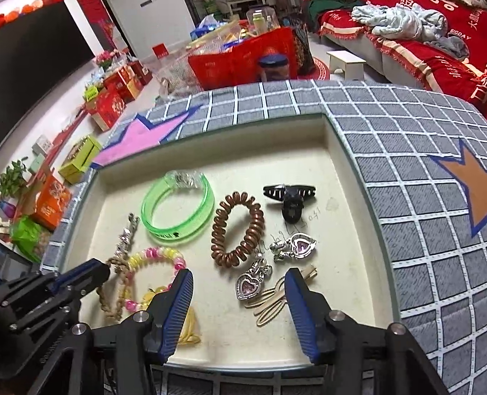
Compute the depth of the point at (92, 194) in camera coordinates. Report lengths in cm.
23.5
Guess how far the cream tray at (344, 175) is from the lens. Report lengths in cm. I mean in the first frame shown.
17.7
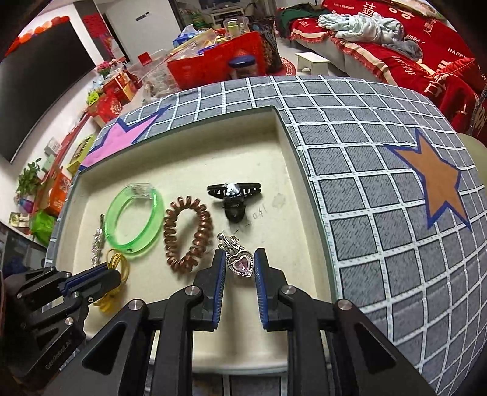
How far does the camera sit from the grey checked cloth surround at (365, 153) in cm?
15.9
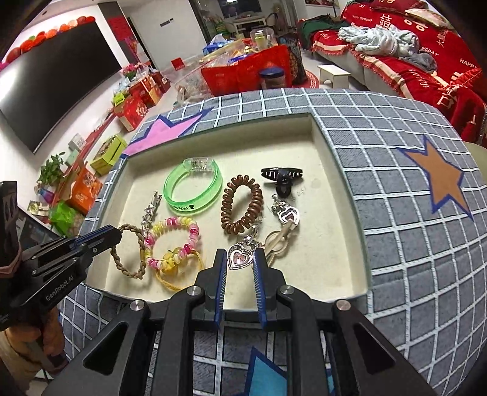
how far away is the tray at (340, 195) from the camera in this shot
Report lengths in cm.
15.3
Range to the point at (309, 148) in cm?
21.2
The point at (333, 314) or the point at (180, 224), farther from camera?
point at (180, 224)
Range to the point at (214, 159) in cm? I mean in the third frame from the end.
23.5
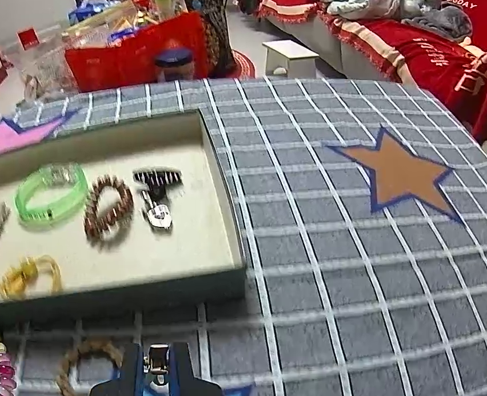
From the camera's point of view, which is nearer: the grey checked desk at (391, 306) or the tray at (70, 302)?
tray
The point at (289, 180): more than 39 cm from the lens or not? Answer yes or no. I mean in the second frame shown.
No
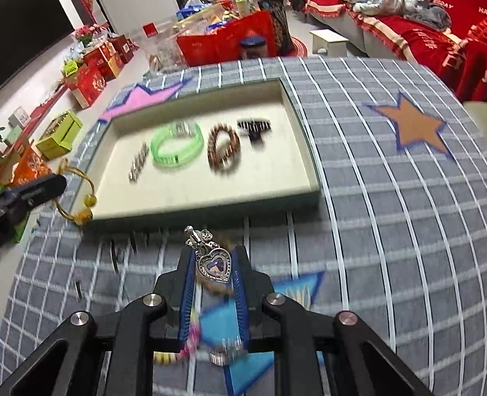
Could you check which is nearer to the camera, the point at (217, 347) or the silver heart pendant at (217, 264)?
silver heart pendant at (217, 264)
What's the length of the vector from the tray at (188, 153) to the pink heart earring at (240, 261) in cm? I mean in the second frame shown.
13.2
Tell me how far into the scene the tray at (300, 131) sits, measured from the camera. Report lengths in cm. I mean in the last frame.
26.4
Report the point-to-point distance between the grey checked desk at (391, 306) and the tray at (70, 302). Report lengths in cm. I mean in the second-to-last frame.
22.0
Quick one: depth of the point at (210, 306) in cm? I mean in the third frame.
7.0
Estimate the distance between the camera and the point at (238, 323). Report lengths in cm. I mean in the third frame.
13.6
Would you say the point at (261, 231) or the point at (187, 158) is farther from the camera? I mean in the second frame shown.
point at (187, 158)
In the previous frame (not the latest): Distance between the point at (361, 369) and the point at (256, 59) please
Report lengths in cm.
215.0
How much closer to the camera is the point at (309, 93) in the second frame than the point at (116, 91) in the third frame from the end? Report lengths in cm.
160.6
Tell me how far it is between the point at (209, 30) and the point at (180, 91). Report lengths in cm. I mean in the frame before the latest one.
52.8
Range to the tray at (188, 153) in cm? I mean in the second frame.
19.6
